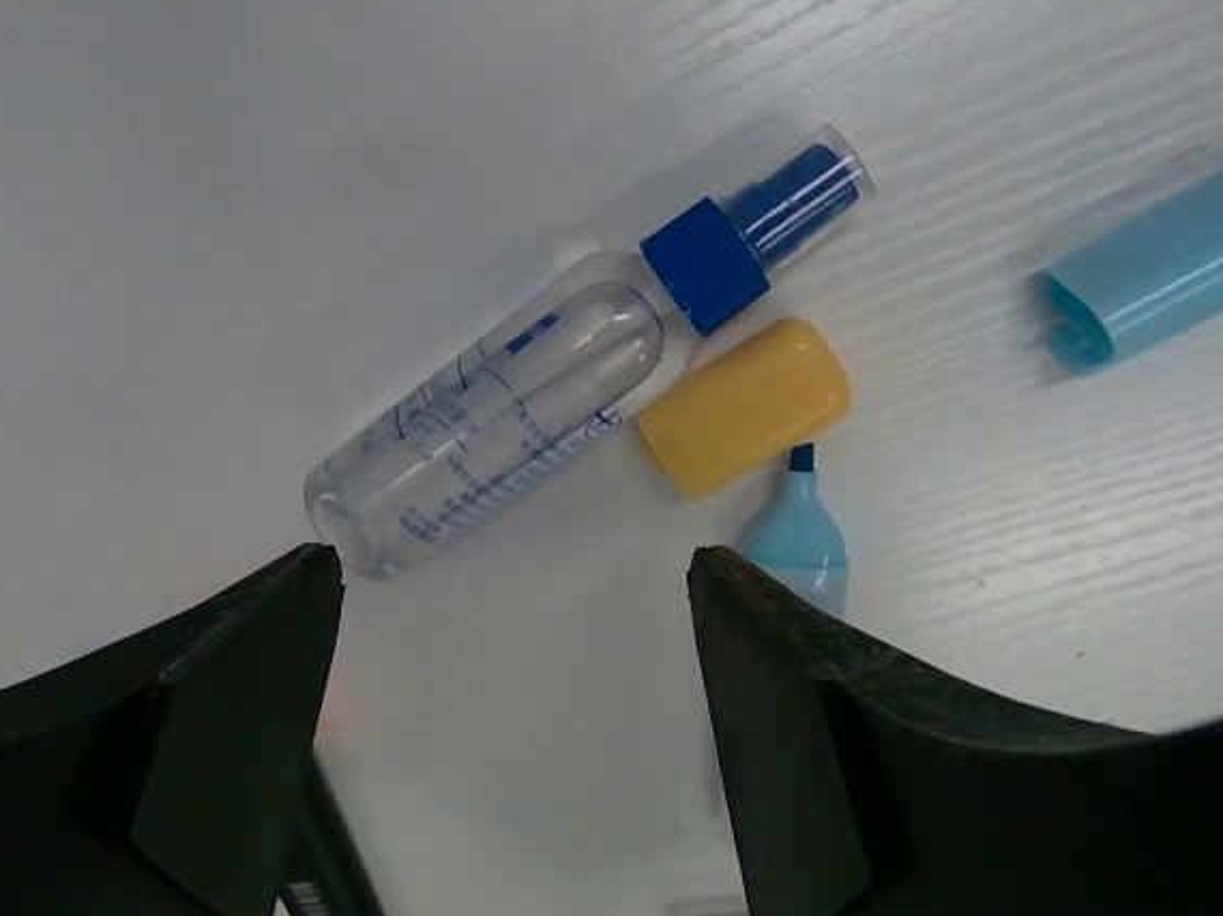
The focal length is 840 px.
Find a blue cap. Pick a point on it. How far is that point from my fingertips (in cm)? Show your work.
Where the fingertips would meet: pixel (509, 561), depth ~ 14.9 cm
Blue cap: pixel (1144, 284), depth ~ 14.6 cm
Forward = object depth - fingertip depth = 14.6 - 14.9 = -0.3 cm
Right of the fingertips ~ 11.1 cm
Down from the fingertips ~ -4.9 cm
Total distance = sqrt(forward**2 + right**2 + down**2) = sqrt((-0.3)**2 + 11.1**2 + (-4.9)**2) = 12.1 cm
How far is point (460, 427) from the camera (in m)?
0.176
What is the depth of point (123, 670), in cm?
8.9
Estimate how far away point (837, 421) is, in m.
0.179
